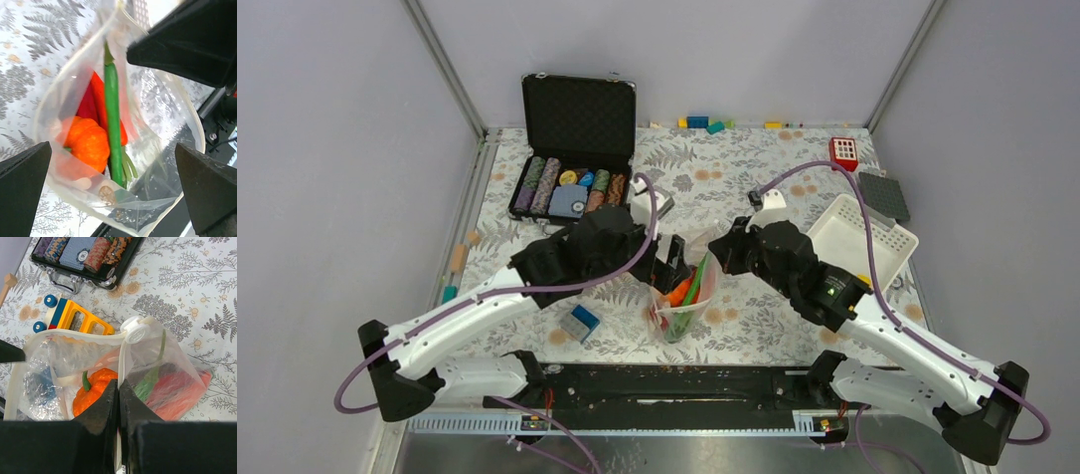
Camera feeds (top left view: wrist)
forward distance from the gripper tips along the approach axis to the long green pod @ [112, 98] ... 8.5 cm
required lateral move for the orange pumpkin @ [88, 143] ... Left
